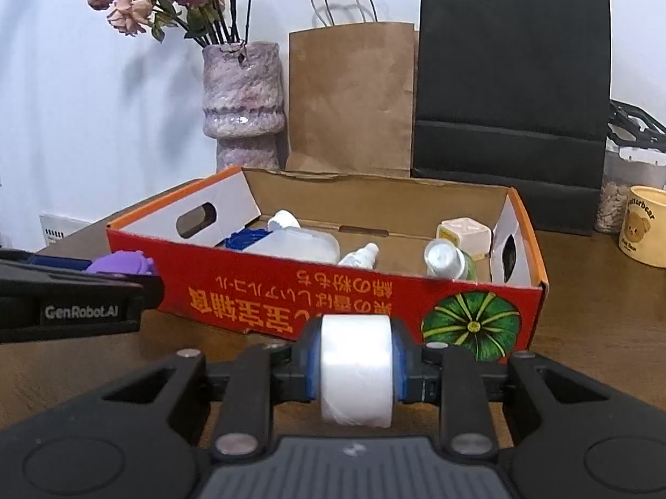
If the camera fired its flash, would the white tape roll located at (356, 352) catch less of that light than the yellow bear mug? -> no
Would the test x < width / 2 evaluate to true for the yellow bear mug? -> no
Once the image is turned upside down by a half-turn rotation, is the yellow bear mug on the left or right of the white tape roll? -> left
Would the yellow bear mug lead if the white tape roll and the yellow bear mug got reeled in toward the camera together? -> no
